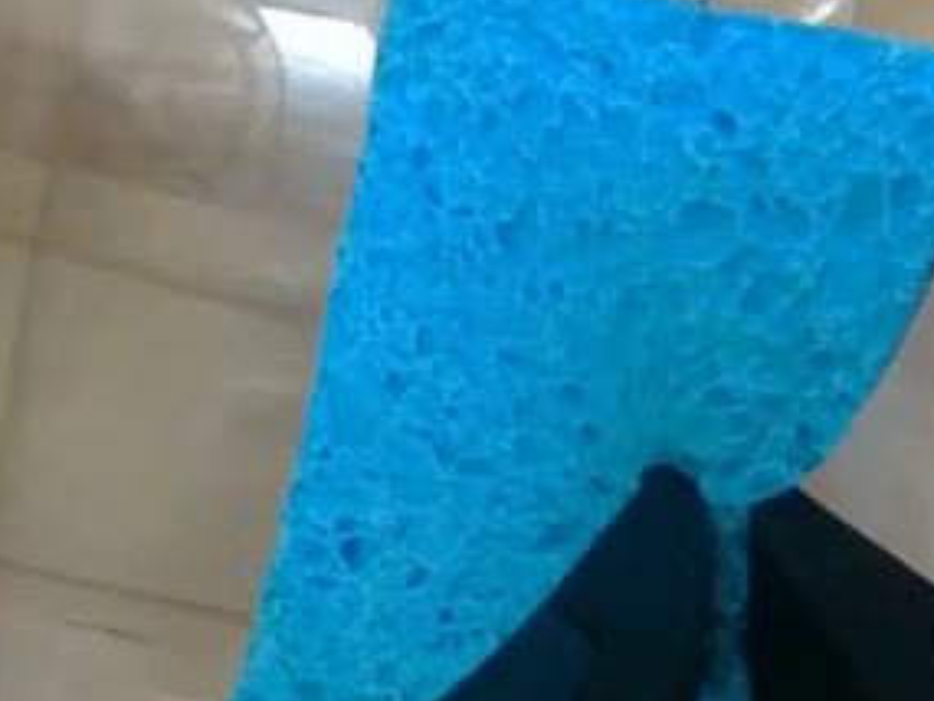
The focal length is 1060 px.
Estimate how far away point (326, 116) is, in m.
0.21
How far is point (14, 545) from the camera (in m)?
0.22
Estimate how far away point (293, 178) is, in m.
0.21
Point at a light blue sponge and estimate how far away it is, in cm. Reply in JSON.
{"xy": [617, 299], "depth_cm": 10.6}
